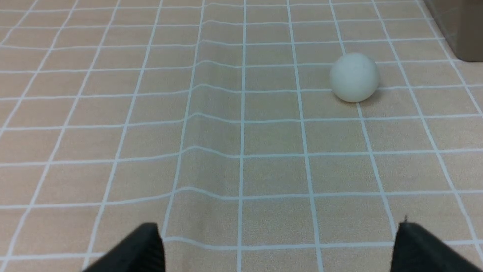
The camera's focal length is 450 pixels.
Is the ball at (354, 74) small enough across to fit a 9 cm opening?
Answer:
Yes
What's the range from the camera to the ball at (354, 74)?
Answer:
Close to 34.8 cm.
